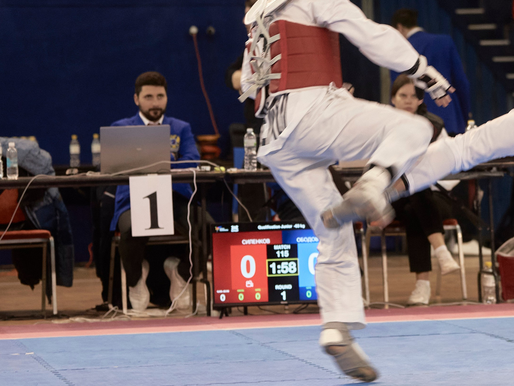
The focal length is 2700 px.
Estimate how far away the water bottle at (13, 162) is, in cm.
1336.0
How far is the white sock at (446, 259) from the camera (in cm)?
1445.0
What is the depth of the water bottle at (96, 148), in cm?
1760.0
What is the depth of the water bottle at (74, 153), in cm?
1800.0
